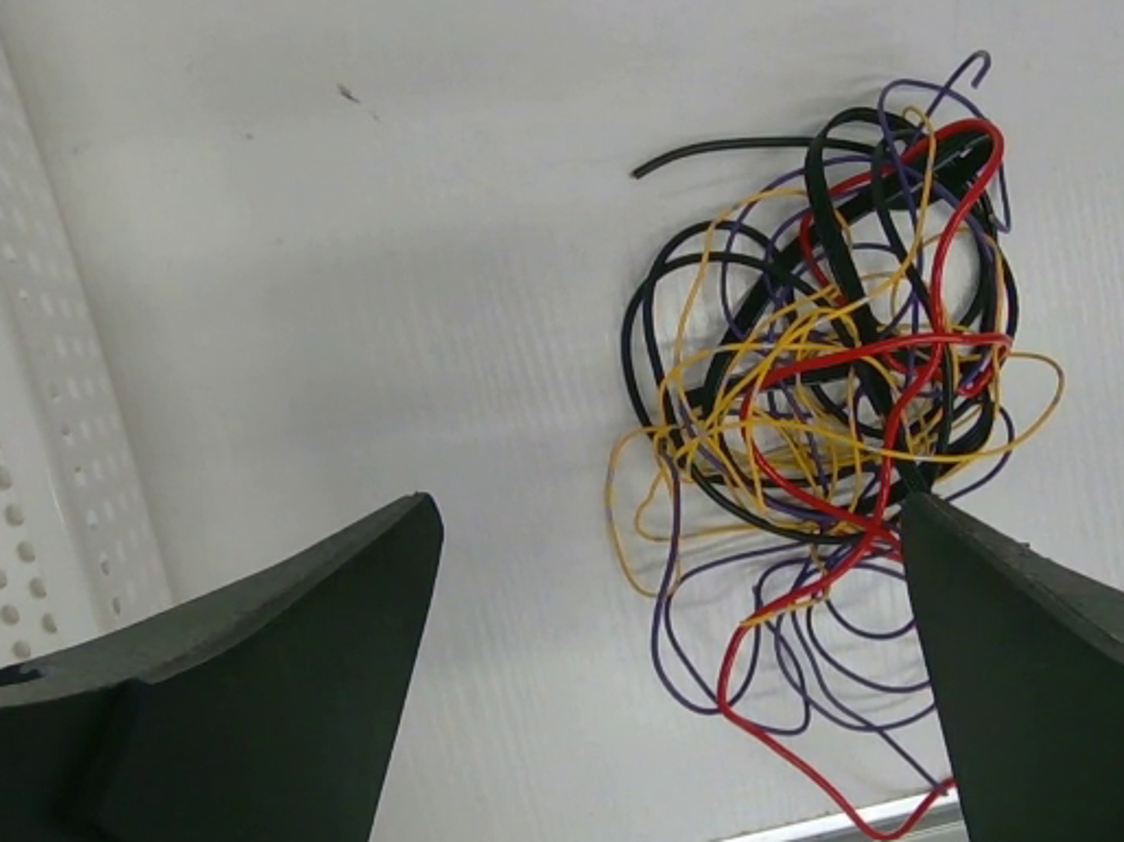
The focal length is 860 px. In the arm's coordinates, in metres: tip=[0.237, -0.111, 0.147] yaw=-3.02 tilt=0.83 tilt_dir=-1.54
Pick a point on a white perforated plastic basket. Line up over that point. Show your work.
White perforated plastic basket: pixel (66, 560)
Where the gripper would land: (631, 441)
Offset right in the image: about -0.132 m
Offset up in the image: about -0.018 m
Image right, in the arm's axes = (cos(yaw), sin(yaw)) = (cos(-3.02), sin(-3.02)) = (-0.993, -0.121)
Image up, in the arm's axes = (-sin(yaw), cos(yaw)) = (0.121, -0.993)
Move = offset right * image right + offset up * image up = -0.132 * (-0.993, -0.121) + (-0.018) * (0.121, -0.993) = (0.129, 0.034) m
Goal = tip + move = (0.237, -0.111) + (0.129, 0.034) = (0.366, -0.077) m
Distance to move = sqrt(0.129^2 + 0.034^2) = 0.133 m
Lined up to begin with (within 0.02 m)? 0.133 >= 0.02, so no
